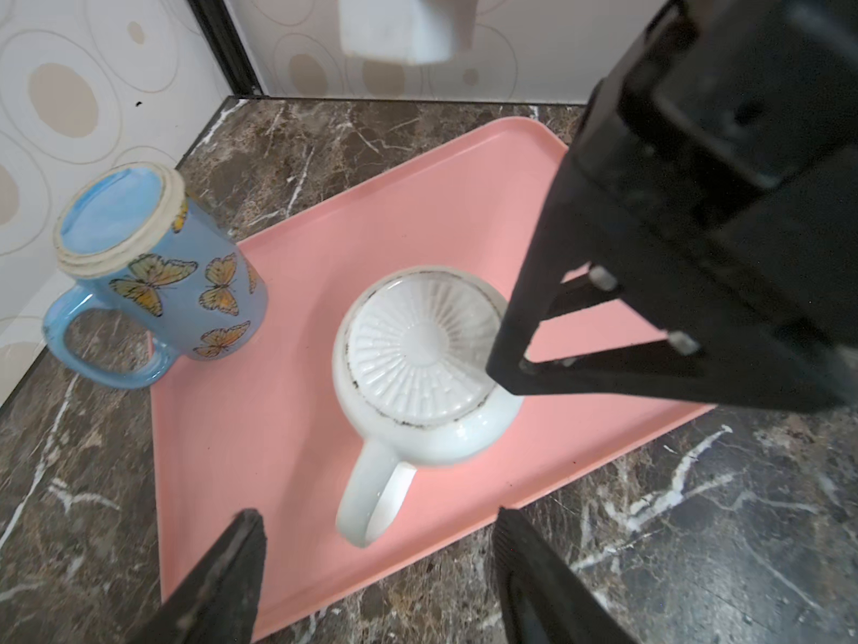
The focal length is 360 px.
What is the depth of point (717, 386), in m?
0.080
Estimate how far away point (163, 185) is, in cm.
21.4
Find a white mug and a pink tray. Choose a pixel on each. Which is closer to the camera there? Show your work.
White mug: at (418, 357), depth: about 16.4 cm
Pink tray: at (293, 289), depth: about 30.6 cm
Depths: 16.4 < 30.6
Answer: white mug
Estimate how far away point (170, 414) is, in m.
0.274
